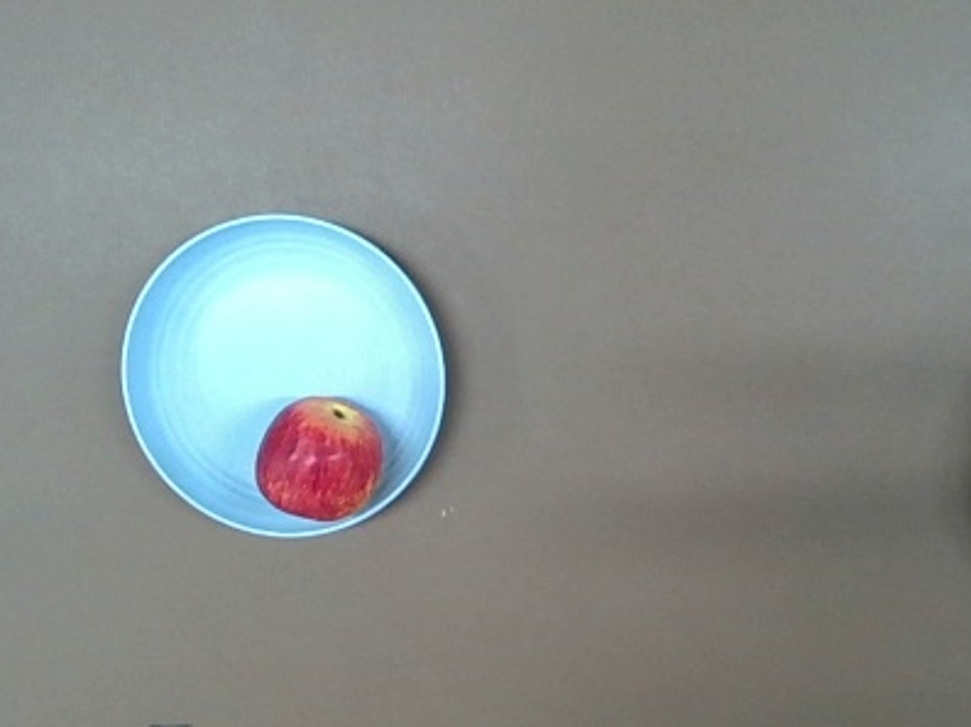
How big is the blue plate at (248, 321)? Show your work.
True size ≈ 19.9 cm
Edge pixels: (121, 376), (446, 376)
Size in pixels = 446 − 121 = 325 px
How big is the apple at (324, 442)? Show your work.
True size ≈ 7.2 cm
Edge pixels: (306, 518), (335, 399)
Size in pixels = √((335 − 306)² + (518 − 399)²) = 122 px
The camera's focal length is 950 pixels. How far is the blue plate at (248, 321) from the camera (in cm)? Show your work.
Depth = focal length × true size / size in pixels = 950 × 19.9 / 325 = 58.2 cm
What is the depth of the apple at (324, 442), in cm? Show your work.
Depth = focal length × true size / size in pixels = 950 × 7.2 / 122 = 56.1 cm
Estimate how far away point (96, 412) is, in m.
0.606
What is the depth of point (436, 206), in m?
0.584
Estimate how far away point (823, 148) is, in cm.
57.8
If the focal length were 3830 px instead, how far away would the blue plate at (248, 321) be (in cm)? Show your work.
Depth = focal length × true size / size in pixels = 3830 × 19.9 / 325 = 234.5 cm
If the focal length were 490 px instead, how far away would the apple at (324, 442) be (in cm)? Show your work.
Depth = focal length × true size / size in pixels = 490 × 7.2 / 122 = 28.9 cm
